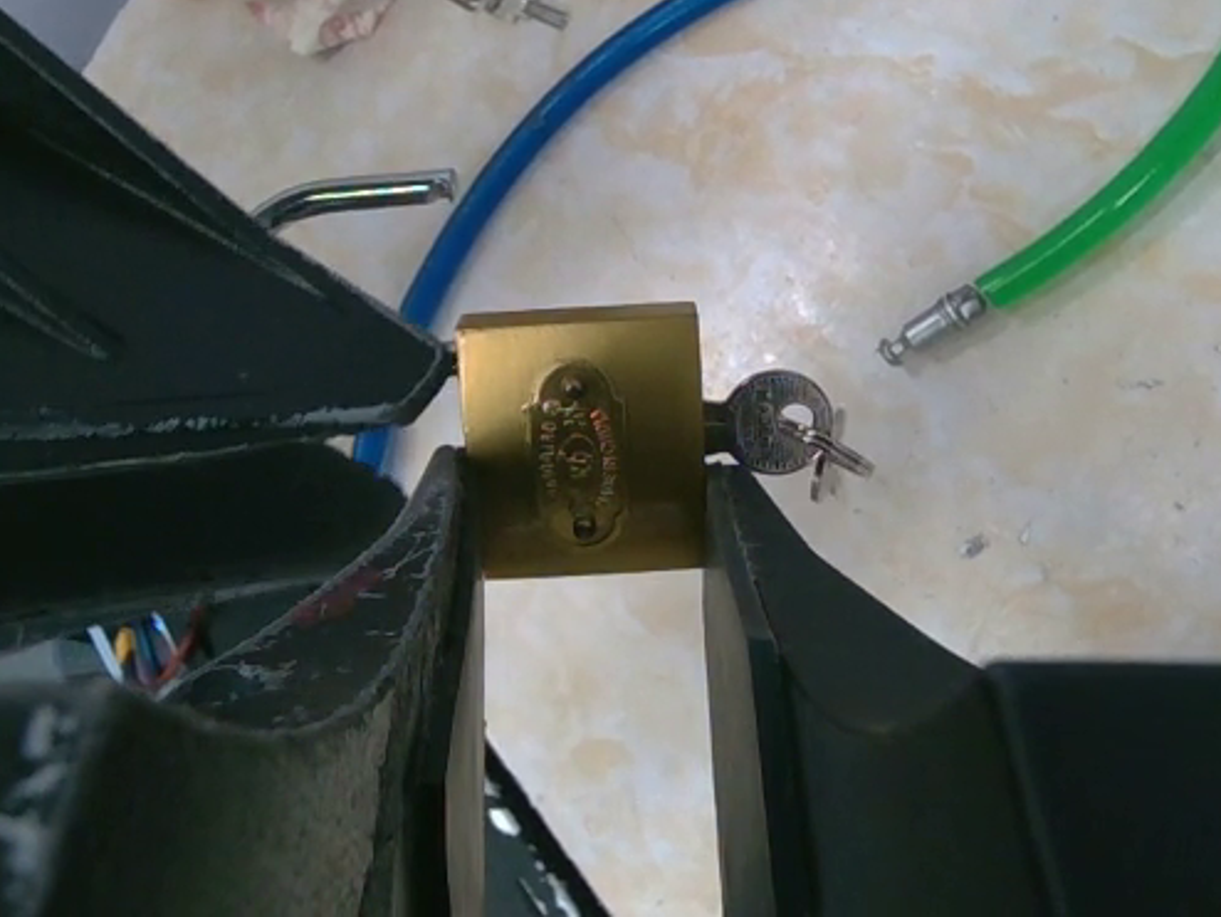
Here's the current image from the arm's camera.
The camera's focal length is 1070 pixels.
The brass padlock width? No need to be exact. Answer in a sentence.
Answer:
The brass padlock measures 30 mm across.
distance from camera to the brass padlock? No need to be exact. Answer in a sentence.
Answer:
The picture puts the brass padlock at a depth of 134 mm.
